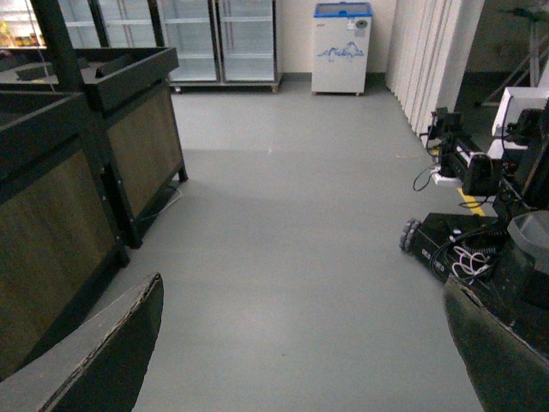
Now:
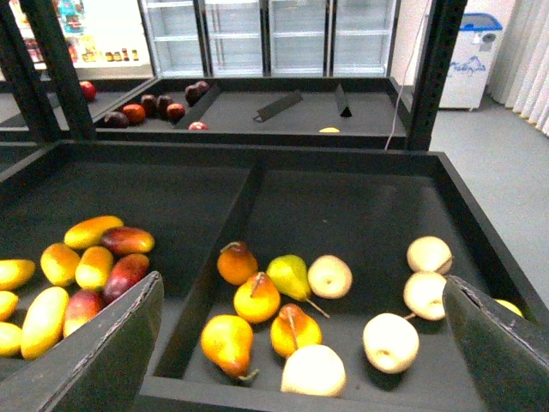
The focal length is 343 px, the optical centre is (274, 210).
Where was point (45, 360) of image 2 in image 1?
on the gripper
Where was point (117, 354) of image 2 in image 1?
on the gripper
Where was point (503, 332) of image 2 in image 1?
on the gripper
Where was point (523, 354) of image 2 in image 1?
on the gripper
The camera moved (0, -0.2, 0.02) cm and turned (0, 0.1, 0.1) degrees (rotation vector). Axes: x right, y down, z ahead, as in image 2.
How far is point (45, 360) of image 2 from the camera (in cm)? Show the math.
Same point in image 1: it moves with the camera, so can't triangulate
Depth ≈ 6.6 cm
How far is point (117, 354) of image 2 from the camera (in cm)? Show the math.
Same point in image 1: it moves with the camera, so can't triangulate
Depth ≈ 7.5 cm
